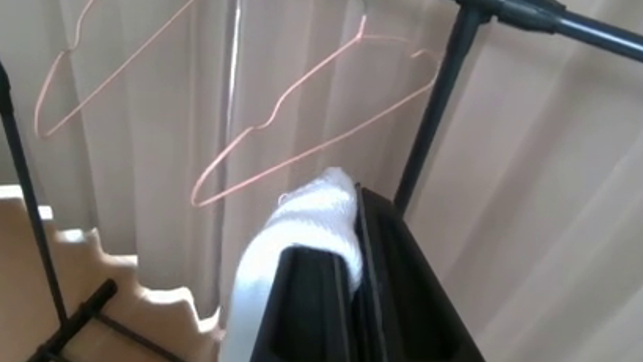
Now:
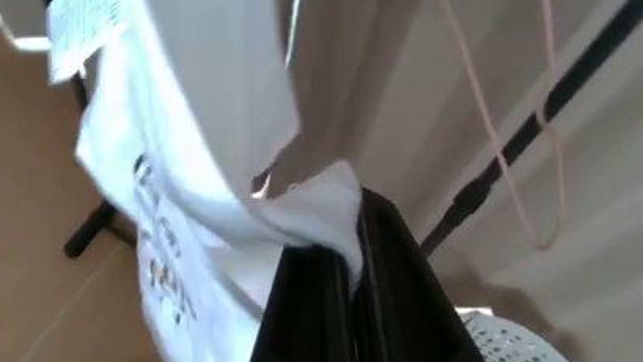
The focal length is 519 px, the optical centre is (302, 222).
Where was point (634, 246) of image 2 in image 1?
[557, 337]
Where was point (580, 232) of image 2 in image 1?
[507, 328]
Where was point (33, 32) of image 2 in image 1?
[6, 181]
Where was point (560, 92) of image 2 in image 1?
[416, 161]
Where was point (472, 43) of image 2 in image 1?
[377, 157]
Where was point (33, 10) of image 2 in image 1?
[6, 161]
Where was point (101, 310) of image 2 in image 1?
out of view
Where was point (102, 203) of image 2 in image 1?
[52, 336]
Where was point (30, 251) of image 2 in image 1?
out of view
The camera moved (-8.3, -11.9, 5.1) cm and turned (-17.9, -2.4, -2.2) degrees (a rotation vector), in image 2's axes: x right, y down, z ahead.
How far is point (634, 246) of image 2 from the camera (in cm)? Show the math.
Match in image 1: (557, 337)
Lens distortion: small
Without the rotation = (557, 337) rotated by (17.9, 2.4, 2.2) degrees = (577, 184)
Disparity in y = 184 - 246 = -62 px
Pixels from centre = 184 - 222 = -38 px
Depth = (focal length × move down - pixels from centre × move ahead) / disparity = (519 × (-11.9) - (-38) × 5.1) / (-62) = (-6176.1 - (-193.8)) / (-62) = -5982.3 / (-62) = 96.5 cm
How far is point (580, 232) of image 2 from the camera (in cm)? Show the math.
Match in image 1: (507, 328)
Lens distortion: small
Without the rotation = (507, 328) rotated by (17.9, 2.4, 2.2) degrees = (528, 173)
Disparity in y = 173 - 232 = -59 px
Pixels from centre = 173 - 222 = -49 px
Depth = (focal length × move down - pixels from centre × move ahead) / disparity = (519 × (-11.9) - (-49) × 5.1) / (-59) = (-6176.1 - (-249.9)) / (-59) = -5926.2 / (-59) = 100.4 cm
